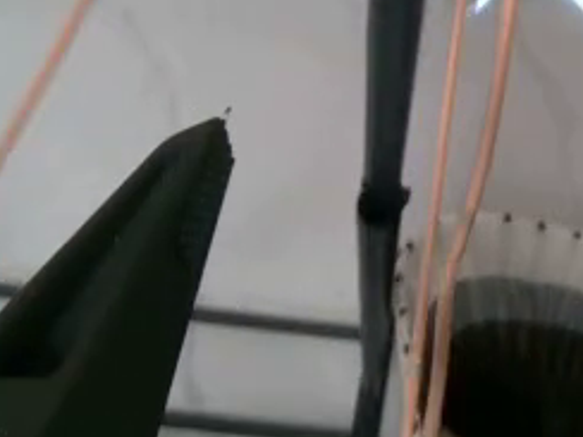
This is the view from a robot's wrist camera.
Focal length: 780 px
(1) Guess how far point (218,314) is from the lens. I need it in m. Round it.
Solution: 1.2 meters
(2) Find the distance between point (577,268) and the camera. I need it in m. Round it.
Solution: 0.8 meters
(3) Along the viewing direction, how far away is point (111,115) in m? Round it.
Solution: 1.3 meters
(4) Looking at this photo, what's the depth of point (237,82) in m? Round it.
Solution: 1.3 meters
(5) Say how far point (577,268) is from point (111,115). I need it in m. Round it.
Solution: 0.8 meters
